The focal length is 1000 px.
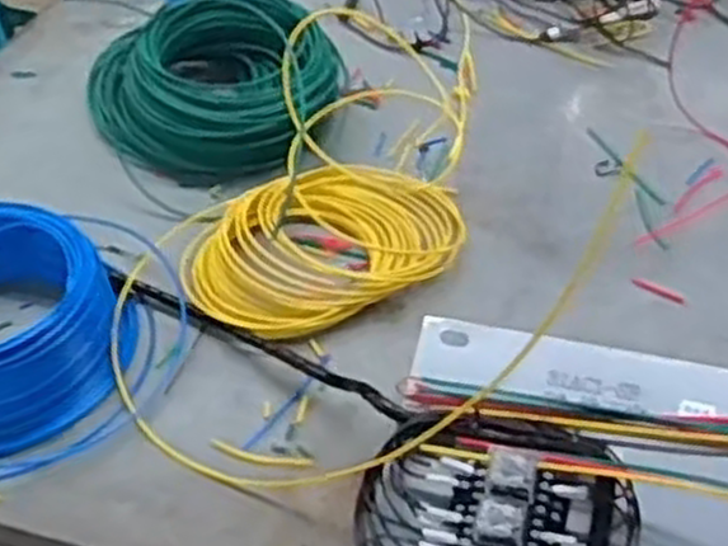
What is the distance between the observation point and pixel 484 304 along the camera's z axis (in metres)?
0.781

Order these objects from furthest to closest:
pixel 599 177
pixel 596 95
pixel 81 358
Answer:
pixel 596 95 > pixel 599 177 > pixel 81 358

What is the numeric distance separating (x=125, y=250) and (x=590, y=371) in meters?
0.412

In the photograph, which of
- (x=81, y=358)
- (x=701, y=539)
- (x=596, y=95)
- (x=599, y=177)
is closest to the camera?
(x=701, y=539)

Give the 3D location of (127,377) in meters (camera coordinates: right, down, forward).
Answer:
(-0.177, 0.080, 0.756)

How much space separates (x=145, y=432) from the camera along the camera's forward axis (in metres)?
0.715

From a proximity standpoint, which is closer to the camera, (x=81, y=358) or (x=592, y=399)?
(x=592, y=399)

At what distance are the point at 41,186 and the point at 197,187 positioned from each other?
15.0 cm

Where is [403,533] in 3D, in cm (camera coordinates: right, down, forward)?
(2.4, 15.9, 59.1)

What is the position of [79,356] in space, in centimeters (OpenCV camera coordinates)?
(-21.1, 6.4, 75.4)

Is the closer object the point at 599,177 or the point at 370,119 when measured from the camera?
the point at 599,177

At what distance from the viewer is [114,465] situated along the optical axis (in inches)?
27.71

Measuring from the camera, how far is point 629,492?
58.3 centimetres

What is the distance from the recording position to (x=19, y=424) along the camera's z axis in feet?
2.366

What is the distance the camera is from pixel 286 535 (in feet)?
2.112

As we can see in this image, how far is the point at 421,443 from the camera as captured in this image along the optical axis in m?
0.608

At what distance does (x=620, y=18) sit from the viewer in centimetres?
103.3

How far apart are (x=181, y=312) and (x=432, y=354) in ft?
0.746

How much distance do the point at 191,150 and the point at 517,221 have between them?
11.80 inches

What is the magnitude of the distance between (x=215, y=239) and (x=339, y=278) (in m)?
0.107

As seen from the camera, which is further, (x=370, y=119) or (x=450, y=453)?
(x=370, y=119)

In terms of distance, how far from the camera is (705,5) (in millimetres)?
1074

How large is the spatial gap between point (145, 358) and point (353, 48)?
0.415m
